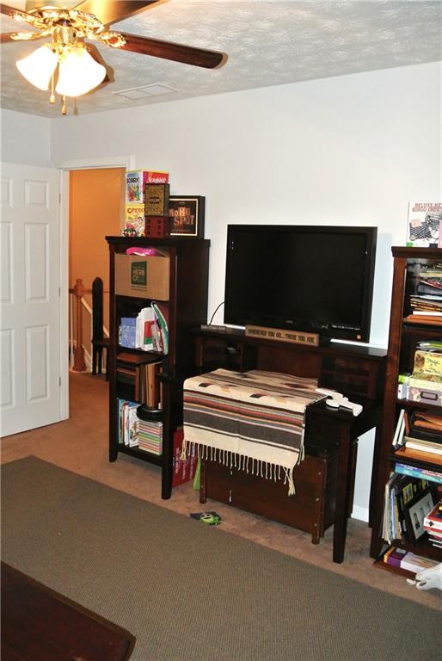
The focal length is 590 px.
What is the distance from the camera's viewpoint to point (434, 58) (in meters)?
2.83

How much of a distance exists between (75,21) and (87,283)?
522cm

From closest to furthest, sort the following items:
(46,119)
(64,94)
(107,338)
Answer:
(64,94)
(46,119)
(107,338)

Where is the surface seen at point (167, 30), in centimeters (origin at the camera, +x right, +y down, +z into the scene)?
(-24, -135, 263)

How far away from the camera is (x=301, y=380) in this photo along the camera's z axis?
3.32 m

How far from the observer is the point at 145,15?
2.45 meters

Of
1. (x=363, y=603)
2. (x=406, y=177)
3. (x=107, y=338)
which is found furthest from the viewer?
(x=107, y=338)

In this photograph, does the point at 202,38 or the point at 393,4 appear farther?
the point at 202,38

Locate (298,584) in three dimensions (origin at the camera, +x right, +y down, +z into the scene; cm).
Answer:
(36, 117, 271)

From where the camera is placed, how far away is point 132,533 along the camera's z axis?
313cm

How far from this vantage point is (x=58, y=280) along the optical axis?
15.7ft

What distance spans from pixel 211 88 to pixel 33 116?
5.92 feet

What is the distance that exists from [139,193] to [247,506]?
2.12 metres

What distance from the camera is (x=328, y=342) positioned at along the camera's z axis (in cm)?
326

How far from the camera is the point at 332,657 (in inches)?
88.3

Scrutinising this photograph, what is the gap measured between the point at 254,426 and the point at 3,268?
7.97 ft

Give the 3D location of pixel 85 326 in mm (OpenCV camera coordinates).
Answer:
(-1606, -46, 6949)

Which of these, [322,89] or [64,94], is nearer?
[64,94]

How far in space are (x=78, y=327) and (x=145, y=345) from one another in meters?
3.07

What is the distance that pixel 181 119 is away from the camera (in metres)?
3.94

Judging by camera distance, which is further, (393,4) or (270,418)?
(270,418)

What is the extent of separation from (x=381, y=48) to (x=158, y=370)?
225 centimetres

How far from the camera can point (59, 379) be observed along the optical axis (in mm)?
4867
